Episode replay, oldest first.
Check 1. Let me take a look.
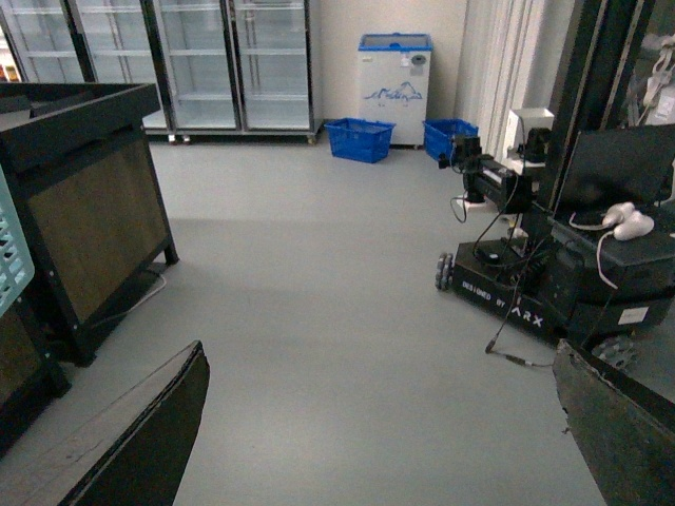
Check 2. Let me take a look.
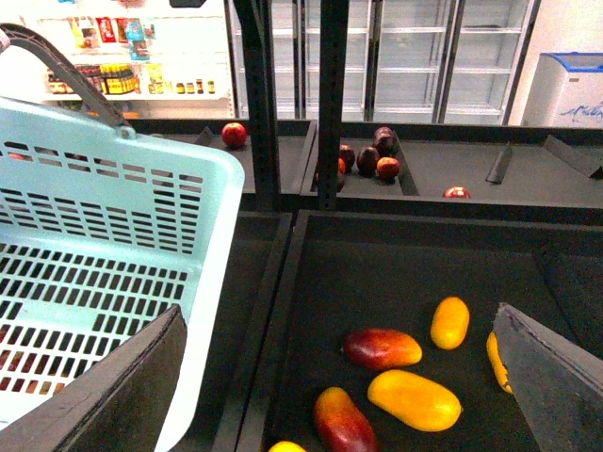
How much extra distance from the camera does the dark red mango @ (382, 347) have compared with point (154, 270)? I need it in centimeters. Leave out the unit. 8.0
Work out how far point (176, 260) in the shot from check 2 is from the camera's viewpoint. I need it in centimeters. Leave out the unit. 50.2
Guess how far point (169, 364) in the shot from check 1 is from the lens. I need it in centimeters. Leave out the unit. 8.2
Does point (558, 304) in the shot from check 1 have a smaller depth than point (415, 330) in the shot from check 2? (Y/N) N.
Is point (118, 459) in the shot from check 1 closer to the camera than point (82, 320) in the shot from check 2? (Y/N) Y.
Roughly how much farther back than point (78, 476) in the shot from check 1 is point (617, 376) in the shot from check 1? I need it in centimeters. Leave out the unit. 2.0
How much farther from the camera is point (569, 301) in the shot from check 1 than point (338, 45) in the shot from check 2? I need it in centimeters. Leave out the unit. 43.2
